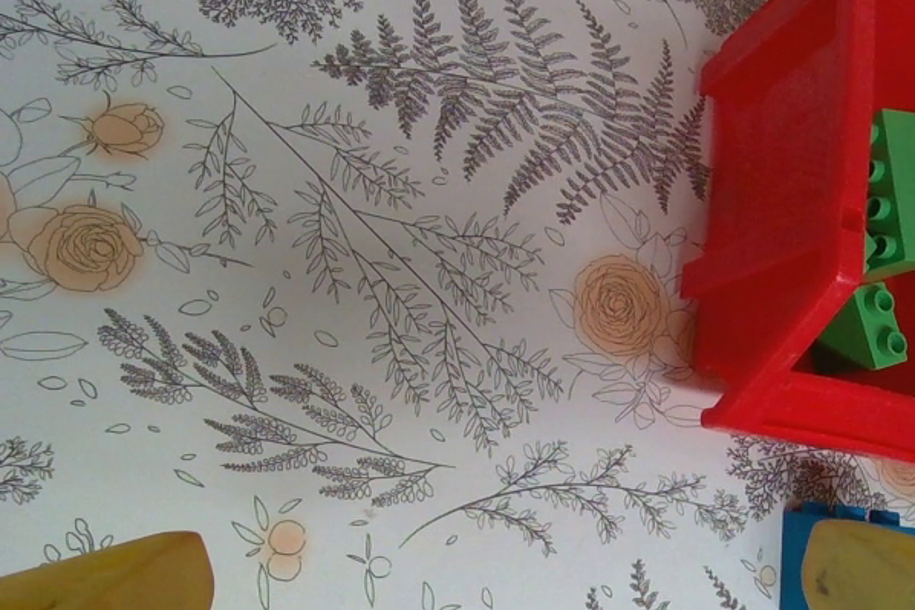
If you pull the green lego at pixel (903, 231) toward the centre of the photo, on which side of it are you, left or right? Left
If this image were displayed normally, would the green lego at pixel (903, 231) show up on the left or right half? Right
